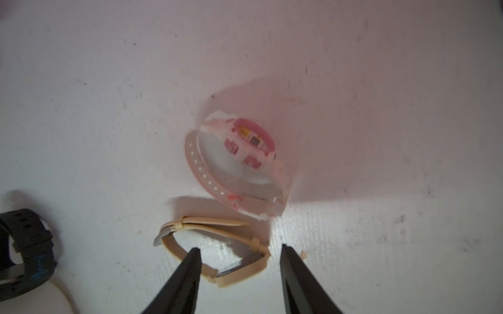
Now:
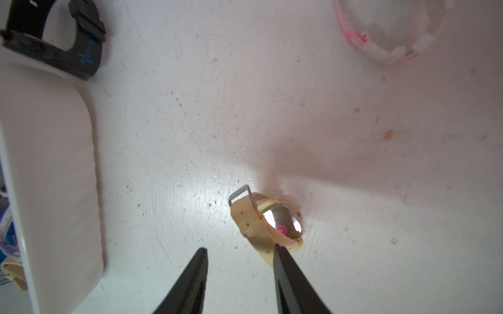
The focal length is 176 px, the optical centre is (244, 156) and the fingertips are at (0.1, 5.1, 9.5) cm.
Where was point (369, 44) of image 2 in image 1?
[241, 210]
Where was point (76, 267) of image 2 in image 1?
out of view
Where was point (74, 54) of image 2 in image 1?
[29, 279]
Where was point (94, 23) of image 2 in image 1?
[38, 242]
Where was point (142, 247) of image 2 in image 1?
out of view
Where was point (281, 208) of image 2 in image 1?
out of view
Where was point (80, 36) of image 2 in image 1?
[28, 262]
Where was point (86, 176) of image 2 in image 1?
out of view
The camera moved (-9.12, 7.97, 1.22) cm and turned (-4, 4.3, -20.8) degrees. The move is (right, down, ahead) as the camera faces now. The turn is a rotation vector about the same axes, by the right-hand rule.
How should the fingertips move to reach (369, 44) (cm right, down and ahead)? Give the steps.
Same point in image 1: (241, 210)
Lens distortion: small
With the camera's turn undone = (241, 210) rotated by (4, -4.3, 20.8) degrees = (212, 191)
Parallax in x = 212 - 369 = -157 px
Pixels from centre = 212 - 244 = -32 px
Depth = (focal length * move right - pixels from centre * move ahead) / parallax = (176 * (-9.12) - (-32) * 1.22) / (-157) = (-1605.12 - (-39.04)) / (-157) = -1566.08 / (-157) = 10.0 cm
Right of the camera ≈ 7.1 cm
Down from the camera ≈ -6.0 cm
Offset = (right, down, depth) - fingertips = (7.1, -6.0, 10.0) - (0.1, 5.1, 9.5) = (7.0, -11.1, 0.5) cm
If I closed now, would that point be between the fingertips? no
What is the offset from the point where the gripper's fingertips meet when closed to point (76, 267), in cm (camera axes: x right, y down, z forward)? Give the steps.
Same point in image 1: out of view, so can't triangulate
Estimated depth ≈ 16.9 cm
Right of the camera ≈ -16.2 cm
Down from the camera ≈ 10.0 cm
Offset = (right, down, depth) - fingertips = (-16.2, 10.0, 16.9) - (0.1, 5.1, 9.5) = (-16.3, 4.9, 7.4) cm
If I closed now, would that point be between the fingertips? no
